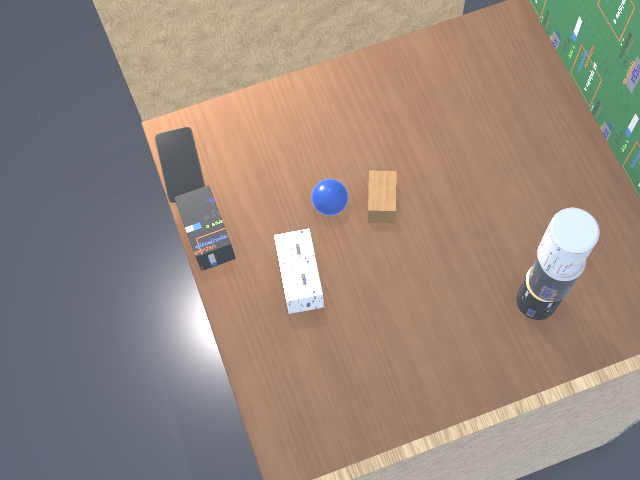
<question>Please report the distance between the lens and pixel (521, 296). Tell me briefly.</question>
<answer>Pixel (521, 296) sits 1.67 m from the camera.</answer>
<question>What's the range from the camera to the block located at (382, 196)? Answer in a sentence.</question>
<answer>Looking through the camera, the block located at (382, 196) is about 1.75 m away.</answer>
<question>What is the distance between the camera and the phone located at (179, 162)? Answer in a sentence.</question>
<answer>From the viewpoint of this photo, the phone located at (179, 162) is 1.84 m away.</answer>
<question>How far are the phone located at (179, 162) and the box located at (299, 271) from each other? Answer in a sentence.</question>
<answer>The vector from the phone located at (179, 162) to the box located at (299, 271) has a length of 0.35 m.</answer>
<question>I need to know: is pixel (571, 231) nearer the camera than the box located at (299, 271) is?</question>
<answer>yes</answer>
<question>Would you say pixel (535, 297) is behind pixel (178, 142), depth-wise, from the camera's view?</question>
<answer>no</answer>
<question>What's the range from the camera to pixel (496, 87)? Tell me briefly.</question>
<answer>The camera sees pixel (496, 87) at a depth of 1.89 m.</answer>
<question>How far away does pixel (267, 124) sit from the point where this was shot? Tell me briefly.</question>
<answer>The z-distance from the camera to pixel (267, 124) is 1.87 m.</answer>
